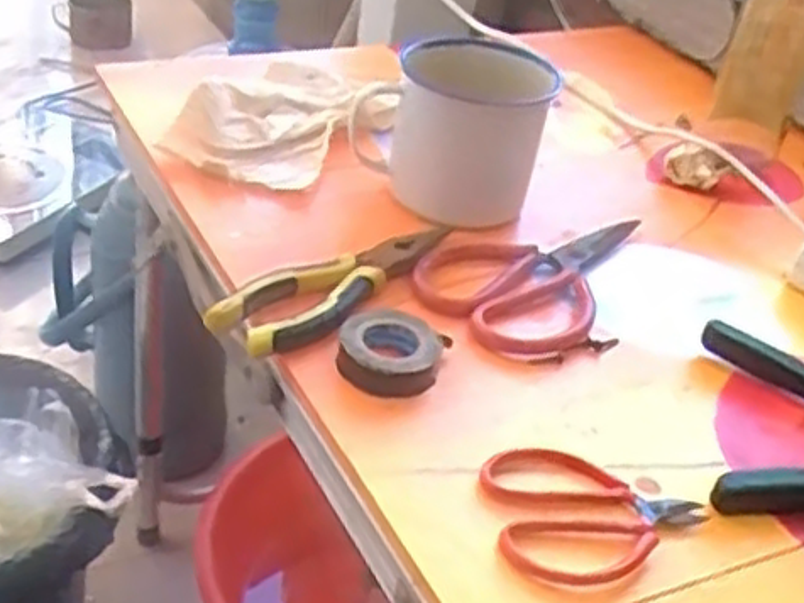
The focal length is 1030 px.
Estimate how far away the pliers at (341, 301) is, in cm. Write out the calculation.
Edges: (205, 310), (445, 238)
Actual size across the view ≈ 14.9 cm
Size in the image = √((445 - 205)² + (310 - 238)²) = 251 px
Distance from the camera = focal length · actual size / size in the image = 1030 · 14.9 / 251 = 61.1 cm
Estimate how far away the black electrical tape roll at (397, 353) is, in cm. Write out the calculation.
Edges: (337, 349), (445, 349)
Actual size across the view ≈ 5.8 cm
Size in the image = 445 - 337 = 108 px
Distance from the camera = focal length · actual size / size in the image = 1030 · 5.8 / 108 = 55.3 cm
